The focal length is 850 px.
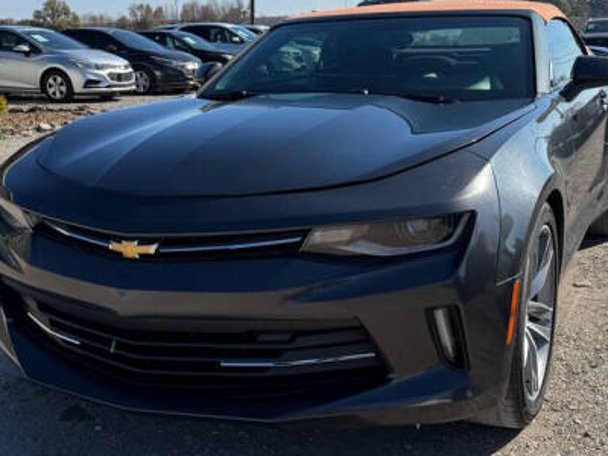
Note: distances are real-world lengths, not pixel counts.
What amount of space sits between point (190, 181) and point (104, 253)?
13.5 inches

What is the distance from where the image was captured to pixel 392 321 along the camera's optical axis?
2.39 meters

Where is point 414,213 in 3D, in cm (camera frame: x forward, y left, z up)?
(242, -31, 4)

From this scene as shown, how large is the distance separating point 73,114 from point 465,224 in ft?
40.4

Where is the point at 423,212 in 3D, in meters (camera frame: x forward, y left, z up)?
(2.43, -0.34, 0.04)

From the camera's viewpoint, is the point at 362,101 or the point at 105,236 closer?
the point at 105,236

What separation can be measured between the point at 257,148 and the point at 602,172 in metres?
2.53

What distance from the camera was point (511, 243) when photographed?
2.57 metres

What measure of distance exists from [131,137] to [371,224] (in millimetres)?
1174

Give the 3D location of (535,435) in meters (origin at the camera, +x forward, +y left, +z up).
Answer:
(3.05, -0.83, -0.75)

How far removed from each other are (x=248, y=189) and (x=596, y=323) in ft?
7.71

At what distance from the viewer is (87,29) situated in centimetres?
1903

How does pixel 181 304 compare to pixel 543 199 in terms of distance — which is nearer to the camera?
pixel 181 304

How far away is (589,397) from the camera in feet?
11.0

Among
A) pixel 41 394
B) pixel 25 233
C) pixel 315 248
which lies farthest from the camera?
pixel 41 394

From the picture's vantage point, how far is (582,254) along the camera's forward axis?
5.38 metres

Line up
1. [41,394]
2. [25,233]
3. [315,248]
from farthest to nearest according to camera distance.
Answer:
[41,394]
[25,233]
[315,248]

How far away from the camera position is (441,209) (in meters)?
2.44

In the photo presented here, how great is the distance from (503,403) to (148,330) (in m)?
1.16

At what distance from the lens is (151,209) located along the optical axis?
256 centimetres

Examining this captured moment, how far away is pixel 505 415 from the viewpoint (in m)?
2.81

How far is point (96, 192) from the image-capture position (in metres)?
2.71
